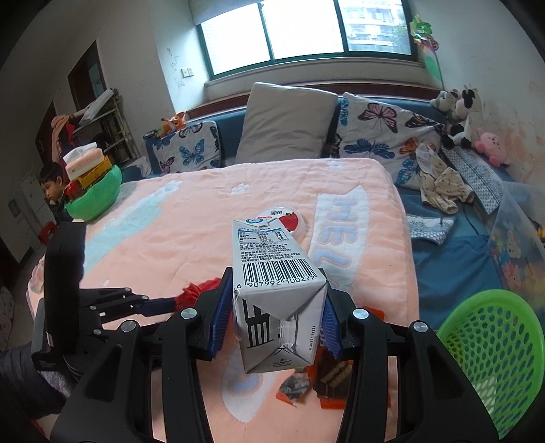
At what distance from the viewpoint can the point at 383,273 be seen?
0.23 meters

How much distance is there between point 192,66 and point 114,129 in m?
0.99

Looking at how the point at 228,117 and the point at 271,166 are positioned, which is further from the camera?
the point at 228,117

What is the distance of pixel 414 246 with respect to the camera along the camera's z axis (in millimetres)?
582

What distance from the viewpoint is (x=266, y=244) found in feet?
0.42

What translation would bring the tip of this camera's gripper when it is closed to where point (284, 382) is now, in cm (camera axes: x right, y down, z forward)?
(0.8, 10.4, 1.2)

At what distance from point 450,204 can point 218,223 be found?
87.2cm

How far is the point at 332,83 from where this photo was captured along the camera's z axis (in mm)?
1201

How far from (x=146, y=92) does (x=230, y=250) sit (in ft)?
5.90

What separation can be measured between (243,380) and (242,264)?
15.9 cm

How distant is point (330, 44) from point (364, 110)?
1.11 metres

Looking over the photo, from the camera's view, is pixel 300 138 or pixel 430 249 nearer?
pixel 430 249

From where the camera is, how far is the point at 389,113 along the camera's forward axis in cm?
85.4

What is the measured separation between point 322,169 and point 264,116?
76.7cm

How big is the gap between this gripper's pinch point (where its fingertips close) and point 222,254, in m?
0.21

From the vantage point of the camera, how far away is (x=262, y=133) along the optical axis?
108.4 centimetres

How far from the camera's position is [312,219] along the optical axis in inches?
13.54

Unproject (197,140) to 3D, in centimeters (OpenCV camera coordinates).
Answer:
(-50.5, -51.8, 124.7)

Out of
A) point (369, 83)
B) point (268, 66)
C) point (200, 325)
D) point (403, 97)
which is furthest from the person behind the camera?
point (268, 66)

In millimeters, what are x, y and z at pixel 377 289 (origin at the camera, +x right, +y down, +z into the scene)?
(123, 84, 220)

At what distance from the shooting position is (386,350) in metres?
0.05

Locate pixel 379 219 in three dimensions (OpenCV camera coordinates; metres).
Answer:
(0.170, 0.000, 0.309)

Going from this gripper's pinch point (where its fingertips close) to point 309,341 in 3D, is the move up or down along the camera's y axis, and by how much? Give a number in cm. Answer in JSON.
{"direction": "down", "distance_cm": 3.0}

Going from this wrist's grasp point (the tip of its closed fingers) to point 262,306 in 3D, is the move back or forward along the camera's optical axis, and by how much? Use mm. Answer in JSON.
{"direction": "back", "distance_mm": 43}

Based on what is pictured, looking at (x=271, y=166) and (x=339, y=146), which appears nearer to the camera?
(x=271, y=166)

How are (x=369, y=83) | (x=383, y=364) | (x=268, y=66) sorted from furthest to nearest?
(x=268, y=66), (x=369, y=83), (x=383, y=364)

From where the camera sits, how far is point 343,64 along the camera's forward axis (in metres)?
1.32
